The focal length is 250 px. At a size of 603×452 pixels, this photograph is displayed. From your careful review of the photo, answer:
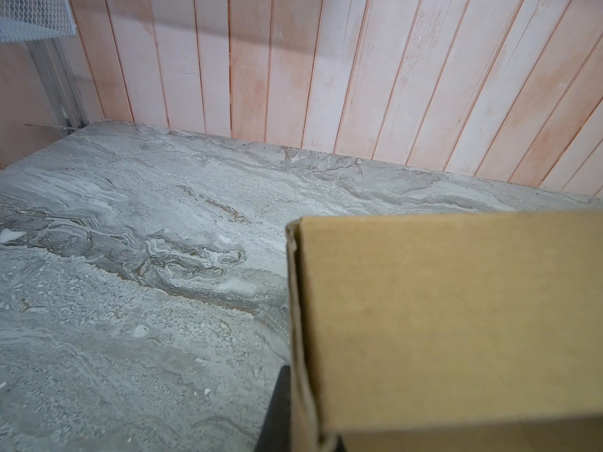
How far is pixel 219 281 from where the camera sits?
0.24 meters

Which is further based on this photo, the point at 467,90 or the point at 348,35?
the point at 467,90

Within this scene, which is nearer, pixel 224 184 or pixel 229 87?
pixel 224 184

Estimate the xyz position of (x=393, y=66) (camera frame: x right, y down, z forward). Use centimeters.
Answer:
(15.2, -24.6, 42.8)

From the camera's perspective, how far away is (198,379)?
174 mm

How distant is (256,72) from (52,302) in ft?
1.33

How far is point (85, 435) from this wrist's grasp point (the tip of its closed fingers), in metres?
0.15

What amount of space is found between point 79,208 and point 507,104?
656 millimetres

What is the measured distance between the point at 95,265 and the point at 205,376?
15.0cm

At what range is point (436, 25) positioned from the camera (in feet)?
1.30

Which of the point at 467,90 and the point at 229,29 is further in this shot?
the point at 467,90

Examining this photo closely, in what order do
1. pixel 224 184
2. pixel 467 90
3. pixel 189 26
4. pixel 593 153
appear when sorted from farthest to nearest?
1. pixel 593 153
2. pixel 467 90
3. pixel 189 26
4. pixel 224 184

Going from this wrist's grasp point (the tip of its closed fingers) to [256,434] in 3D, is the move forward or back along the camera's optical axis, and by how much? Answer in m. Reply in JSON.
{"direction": "forward", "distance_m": 0.063}

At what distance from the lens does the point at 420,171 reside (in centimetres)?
49.4

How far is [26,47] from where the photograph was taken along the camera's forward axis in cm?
39.8

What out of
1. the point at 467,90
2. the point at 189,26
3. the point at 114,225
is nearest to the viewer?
the point at 114,225

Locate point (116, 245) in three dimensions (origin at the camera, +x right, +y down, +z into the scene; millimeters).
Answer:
(-187, 18, 253)

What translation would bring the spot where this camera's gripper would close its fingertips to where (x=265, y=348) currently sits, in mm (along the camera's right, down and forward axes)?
(-27, 37, 104)

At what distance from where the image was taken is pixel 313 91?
1.481 ft

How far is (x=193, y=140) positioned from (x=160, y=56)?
0.440 feet

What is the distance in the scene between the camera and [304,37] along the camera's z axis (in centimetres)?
41.1

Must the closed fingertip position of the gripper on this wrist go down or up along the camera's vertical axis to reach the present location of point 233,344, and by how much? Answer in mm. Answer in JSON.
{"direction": "down", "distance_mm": 33}

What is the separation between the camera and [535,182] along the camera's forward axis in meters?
0.52

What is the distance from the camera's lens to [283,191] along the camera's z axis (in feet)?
1.22

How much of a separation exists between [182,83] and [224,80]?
0.249ft

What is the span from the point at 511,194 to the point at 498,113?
0.456 feet

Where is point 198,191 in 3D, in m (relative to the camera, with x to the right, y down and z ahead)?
(-0.139, -0.043, 0.341)
